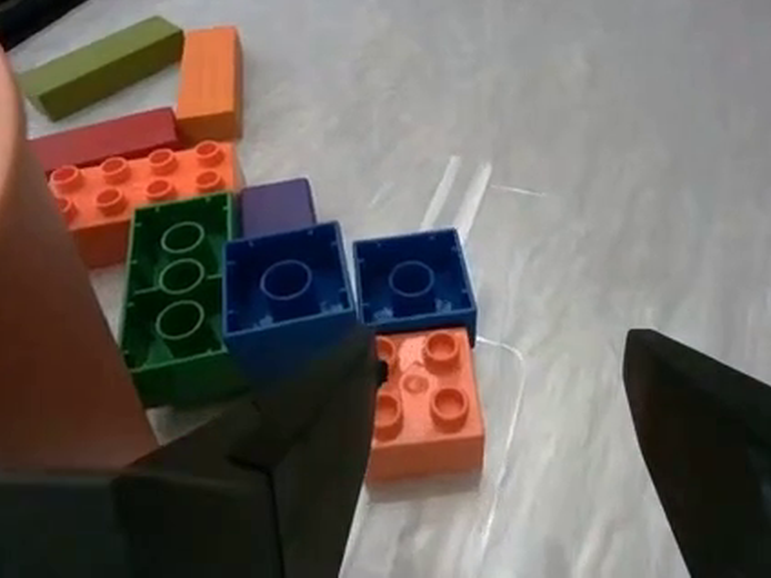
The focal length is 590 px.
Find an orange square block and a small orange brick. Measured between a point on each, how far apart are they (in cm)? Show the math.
Orange square block: at (428, 422), depth ~ 14.3 cm
Small orange brick: at (210, 106), depth ~ 23.9 cm
Offset across the image ~ 13.5 cm
Depth offset = 23.9 - 14.3 = 9.6 cm
Distance = sqrt(offset across the image**2 + depth offset**2) = sqrt(13.5**2 + 9.6**2) = 16.6 cm
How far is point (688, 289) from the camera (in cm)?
19.4
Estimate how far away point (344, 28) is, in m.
0.307
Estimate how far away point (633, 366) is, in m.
0.101
